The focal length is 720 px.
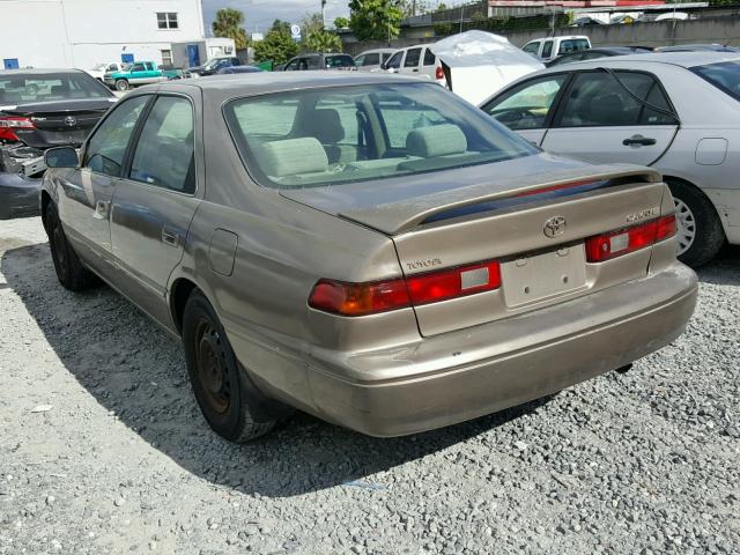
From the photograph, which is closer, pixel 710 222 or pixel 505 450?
pixel 505 450

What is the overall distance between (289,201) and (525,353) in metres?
1.05

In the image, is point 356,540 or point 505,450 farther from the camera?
point 505,450

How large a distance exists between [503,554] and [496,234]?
1097mm

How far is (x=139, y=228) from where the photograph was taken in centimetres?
369

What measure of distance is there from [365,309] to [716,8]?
140 ft

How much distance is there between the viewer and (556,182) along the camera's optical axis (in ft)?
8.86

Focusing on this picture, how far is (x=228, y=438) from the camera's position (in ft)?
10.6

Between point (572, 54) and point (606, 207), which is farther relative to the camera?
point (572, 54)

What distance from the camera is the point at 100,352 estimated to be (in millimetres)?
4441

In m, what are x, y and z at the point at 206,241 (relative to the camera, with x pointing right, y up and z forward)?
(-0.68, 0.15, 3.01)

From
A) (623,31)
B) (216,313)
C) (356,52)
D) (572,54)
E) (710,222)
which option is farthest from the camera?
(356,52)

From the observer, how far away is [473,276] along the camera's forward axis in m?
2.51

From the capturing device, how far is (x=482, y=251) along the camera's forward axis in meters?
2.50

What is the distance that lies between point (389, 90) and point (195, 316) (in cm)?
152

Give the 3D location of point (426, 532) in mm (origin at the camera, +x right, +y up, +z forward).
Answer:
(202, -920, 2617)

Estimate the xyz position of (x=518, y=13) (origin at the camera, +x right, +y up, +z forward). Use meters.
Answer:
(12.78, 22.73, 62.38)

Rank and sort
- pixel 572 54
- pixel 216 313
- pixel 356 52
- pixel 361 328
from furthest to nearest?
pixel 356 52 > pixel 572 54 > pixel 216 313 > pixel 361 328

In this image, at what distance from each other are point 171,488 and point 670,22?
3282cm

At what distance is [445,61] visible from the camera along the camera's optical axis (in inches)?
541

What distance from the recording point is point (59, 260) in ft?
18.5

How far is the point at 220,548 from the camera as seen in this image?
260cm

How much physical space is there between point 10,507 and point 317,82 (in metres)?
2.34
